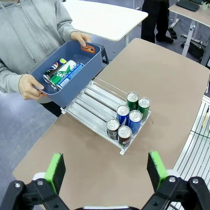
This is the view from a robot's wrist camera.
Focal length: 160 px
The spot at column 208, row 175 farther than the spot at column 149, row 197 by, in cm? Leave out the unit. Answer: 11.4
depth of the spot at column 25, row 112
I need it in cm. Leave out the unit. Answer: 189.7
how far apart the spot at column 149, row 197 and the spot at column 25, row 112
I need it in cm. Leave out the unit. Answer: 184.5
Identify the one closer to the camera: the spot at column 171, row 53 or the spot at column 23, row 57. Answer: spot at column 23, row 57
At what distance from the camera does the spot at column 135, row 55 appear, in cm? Leave out the unit. Answer: 97.9
Distance from camera to the spot at column 128, row 200: does it exceed 20 cm? Write 1 for yes and 0 for no. Answer: 1
